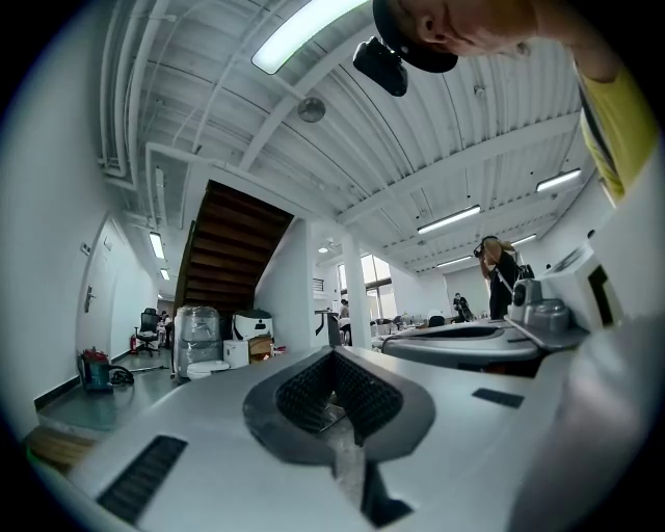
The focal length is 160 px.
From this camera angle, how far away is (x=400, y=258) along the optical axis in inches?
188.26

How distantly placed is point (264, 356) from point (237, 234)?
5.733 feet

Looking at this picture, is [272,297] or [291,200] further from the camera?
[272,297]

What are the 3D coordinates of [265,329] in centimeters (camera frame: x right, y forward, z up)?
(-92.1, 203.7, -88.7)

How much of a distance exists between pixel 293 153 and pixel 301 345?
2.273 meters

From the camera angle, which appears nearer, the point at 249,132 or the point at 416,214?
the point at 249,132

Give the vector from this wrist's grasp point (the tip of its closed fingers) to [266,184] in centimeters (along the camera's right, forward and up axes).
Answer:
(-74.3, 149.2, 100.8)

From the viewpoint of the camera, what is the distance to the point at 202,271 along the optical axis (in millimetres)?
2163

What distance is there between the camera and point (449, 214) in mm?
2618

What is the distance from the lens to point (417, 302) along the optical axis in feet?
17.909

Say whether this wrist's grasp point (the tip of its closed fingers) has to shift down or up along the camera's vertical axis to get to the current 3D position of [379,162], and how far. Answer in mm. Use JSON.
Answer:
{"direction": "up", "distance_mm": 1354}

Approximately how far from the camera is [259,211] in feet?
6.656

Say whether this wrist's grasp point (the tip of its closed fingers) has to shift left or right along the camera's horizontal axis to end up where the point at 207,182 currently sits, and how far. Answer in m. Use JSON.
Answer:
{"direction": "left", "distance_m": 1.411}

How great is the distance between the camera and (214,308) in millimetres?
2525

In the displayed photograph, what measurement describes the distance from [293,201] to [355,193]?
36.67 inches

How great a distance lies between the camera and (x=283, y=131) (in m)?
1.231

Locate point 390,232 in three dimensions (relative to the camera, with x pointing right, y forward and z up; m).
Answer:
(1.314, 3.289, 0.778)

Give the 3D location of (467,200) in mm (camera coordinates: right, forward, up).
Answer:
(2485, 2189, 1231)

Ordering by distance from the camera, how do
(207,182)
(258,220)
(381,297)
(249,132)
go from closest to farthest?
(249,132), (207,182), (258,220), (381,297)

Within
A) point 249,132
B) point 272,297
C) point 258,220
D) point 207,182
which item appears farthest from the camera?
point 272,297

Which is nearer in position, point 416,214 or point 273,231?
point 273,231

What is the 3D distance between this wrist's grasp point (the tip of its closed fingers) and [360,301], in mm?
2369

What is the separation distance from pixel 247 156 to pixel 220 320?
2.460m

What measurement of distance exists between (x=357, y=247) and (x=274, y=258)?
4.970ft

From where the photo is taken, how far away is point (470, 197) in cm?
212.7

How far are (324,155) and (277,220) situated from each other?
1196 millimetres

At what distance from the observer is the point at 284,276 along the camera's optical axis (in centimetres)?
238.2
